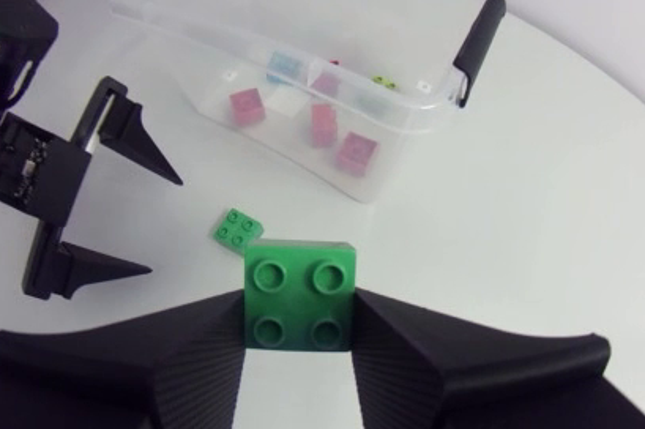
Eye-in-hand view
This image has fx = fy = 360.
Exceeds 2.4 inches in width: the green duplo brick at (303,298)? No.
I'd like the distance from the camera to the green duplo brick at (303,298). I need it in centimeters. 9.5 centimeters.
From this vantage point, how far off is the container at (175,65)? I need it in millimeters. 306 millimeters.
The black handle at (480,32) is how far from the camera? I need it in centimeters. 17.8 centimeters.
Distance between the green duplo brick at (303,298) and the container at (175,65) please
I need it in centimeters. 28.9 centimeters.
